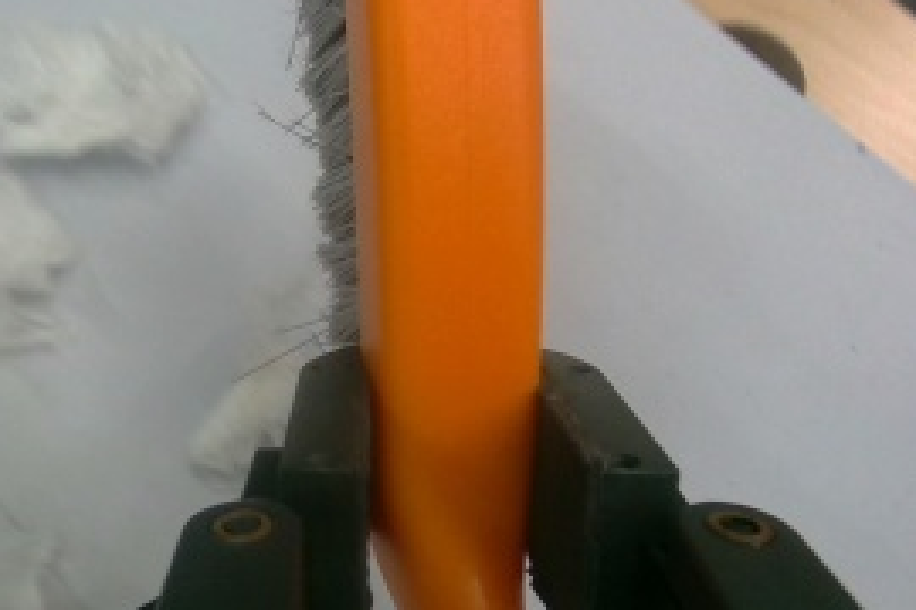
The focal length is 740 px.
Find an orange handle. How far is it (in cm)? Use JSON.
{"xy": [442, 18], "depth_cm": 8.3}
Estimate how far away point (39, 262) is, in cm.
22.1
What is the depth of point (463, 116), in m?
0.085
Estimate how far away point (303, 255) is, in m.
0.234
